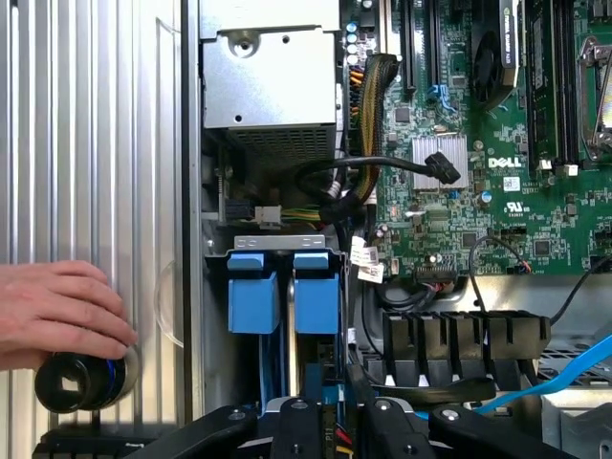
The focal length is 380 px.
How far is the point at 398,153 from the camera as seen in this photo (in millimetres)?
319

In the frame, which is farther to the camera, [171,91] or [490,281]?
[171,91]

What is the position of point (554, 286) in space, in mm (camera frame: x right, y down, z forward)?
(213, 45, 319)

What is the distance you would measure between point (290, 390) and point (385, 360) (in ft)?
0.270

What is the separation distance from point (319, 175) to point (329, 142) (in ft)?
0.357

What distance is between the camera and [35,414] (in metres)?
0.355

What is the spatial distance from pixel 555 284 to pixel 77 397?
1.328 ft

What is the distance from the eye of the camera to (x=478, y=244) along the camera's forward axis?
0.311 meters

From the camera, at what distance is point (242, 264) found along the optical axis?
17.9 cm

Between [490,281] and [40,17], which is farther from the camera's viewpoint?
[40,17]

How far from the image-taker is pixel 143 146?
35.9 cm

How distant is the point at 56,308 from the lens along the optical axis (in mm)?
286

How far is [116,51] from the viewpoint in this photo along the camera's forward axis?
1.188 ft

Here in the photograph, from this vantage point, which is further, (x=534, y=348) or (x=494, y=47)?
(x=494, y=47)

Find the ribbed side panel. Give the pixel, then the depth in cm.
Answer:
(91, 133), 36.2 cm

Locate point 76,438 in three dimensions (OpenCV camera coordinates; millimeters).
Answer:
(-204, 183, 332)

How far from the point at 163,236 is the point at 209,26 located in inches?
8.76

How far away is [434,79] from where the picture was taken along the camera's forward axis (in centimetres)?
30.7

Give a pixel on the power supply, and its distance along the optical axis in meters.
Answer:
(272, 81), 0.177 meters
